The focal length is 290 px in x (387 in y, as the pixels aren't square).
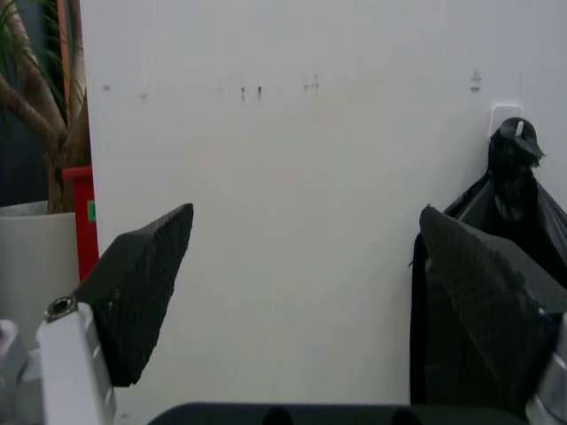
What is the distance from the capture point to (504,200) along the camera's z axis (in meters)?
0.482

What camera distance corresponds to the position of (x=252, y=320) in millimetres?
569

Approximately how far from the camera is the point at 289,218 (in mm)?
545

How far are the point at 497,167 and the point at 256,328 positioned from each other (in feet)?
1.565

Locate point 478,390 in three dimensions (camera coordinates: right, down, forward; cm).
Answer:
(35.9, 23.9, 52.3)

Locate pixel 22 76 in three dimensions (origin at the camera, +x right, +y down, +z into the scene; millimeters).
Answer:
(-814, -326, 892)

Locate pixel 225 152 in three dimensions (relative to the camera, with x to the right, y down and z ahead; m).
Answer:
(-0.107, -0.089, 0.544)

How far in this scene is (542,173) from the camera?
0.501m

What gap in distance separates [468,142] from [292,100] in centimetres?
31.7

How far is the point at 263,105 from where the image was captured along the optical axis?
53.1 cm

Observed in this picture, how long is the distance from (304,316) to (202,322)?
0.671 ft

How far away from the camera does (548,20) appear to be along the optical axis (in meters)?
0.480

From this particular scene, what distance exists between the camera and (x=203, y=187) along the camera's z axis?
21.79 inches

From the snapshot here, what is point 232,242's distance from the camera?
1.831ft

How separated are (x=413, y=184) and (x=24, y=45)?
118.0 centimetres

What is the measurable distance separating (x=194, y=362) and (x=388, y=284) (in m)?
0.403

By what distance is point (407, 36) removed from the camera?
500 millimetres

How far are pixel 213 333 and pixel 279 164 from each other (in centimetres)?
28.5
